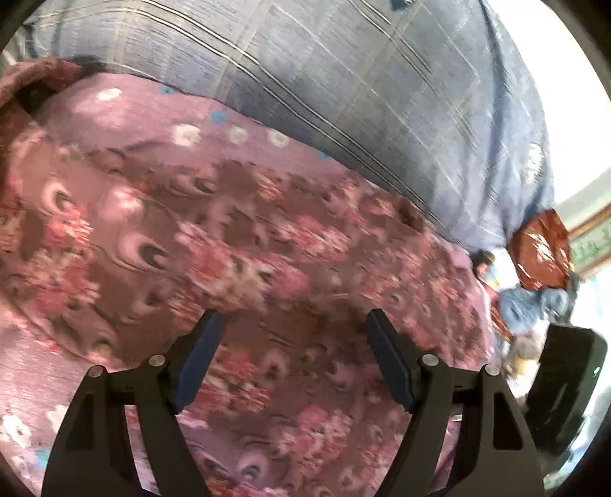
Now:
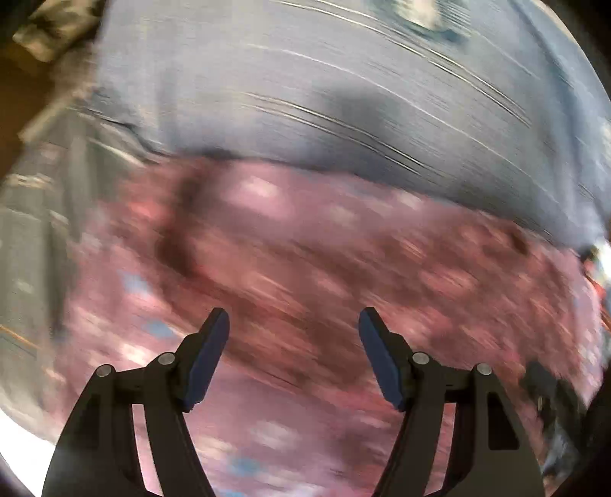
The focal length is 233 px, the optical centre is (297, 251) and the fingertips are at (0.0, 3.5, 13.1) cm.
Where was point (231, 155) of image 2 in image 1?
[104, 67]
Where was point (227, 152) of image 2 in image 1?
[100, 64]
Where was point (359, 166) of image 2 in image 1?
[236, 97]
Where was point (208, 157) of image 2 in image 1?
[77, 64]
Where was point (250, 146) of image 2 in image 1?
[127, 61]
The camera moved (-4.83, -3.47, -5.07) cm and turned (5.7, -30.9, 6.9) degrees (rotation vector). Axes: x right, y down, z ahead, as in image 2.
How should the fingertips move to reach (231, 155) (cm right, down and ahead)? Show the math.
In image 1: (104, 67)
Lens distortion: too large to triangulate
Estimated depth ≈ 29.3 cm
Right of the camera ≈ -9.1 cm
Down from the camera ≈ -13.3 cm
From the fingertips = (right, down, depth) − fingertips = (-9.1, -13.3, 29.3) − (0.0, 3.5, 13.1) = (-9.1, -16.8, 16.2) cm
Between the fingers? no
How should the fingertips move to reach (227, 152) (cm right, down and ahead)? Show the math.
In image 1: (100, 64)
Lens distortion: too large to triangulate
Estimated depth ≈ 28.9 cm
Right of the camera ≈ -9.7 cm
Down from the camera ≈ -13.6 cm
From the fingertips = (right, down, depth) − fingertips = (-9.7, -13.6, 28.9) − (0.0, 3.5, 13.1) = (-9.7, -17.1, 15.8) cm
Between the fingers? no
